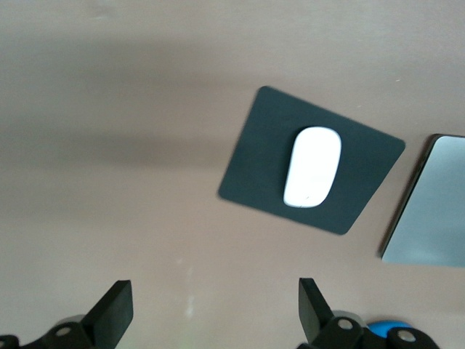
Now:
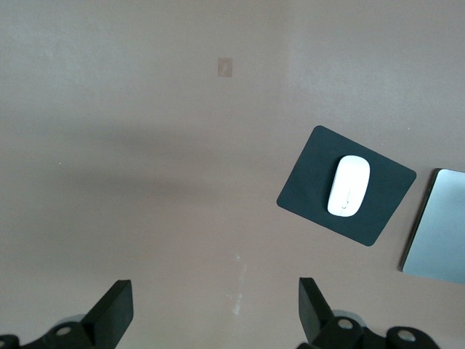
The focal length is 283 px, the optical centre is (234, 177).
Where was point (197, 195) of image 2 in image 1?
[112, 193]
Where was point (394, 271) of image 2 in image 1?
[372, 260]
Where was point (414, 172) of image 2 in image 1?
[402, 142]
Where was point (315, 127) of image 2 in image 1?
[260, 89]
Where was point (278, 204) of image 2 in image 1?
[220, 196]
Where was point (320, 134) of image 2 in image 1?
[268, 98]
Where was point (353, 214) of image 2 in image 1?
[320, 202]
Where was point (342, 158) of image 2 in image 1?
[301, 132]
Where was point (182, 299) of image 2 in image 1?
hidden
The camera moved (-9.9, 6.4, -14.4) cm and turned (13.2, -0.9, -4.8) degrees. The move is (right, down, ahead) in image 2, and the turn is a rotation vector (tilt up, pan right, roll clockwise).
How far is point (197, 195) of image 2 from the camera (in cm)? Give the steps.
Match in image 1: (112, 193)
Lens distortion: small
With the camera's turn undone = (112, 193) rotated by (-13.2, 0.9, 4.8) degrees = (109, 249)
Parallax in x = 109 - 197 = -88 px
Pixels from centre = 109 - 234 = -125 px
Depth = (focal length * move right - pixels from centre * move ahead) / parallax = (283 * (-9.9) - (-125) * (-14.4)) / (-88) = (-2801.7 - 1800) / (-88) = -4601.7 / (-88) = 52.3 cm
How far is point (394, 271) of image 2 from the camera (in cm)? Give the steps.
Match in image 1: (372, 260)
Lens distortion: small
With the camera's turn undone = (372, 260) rotated by (-13.2, 0.9, 4.8) degrees = (382, 352)
Parallax in y = 352 - 271 = 81 px
Pixels from centre = 352 - 177 = 175 px
Depth = (focal length * move down - pixels from centre * move ahead) / parallax = (283 * 6.4 - 175 * (-14.4)) / 81 = (1811.2 - (-2520)) / 81 = 4331.2 / 81 = 53.5 cm
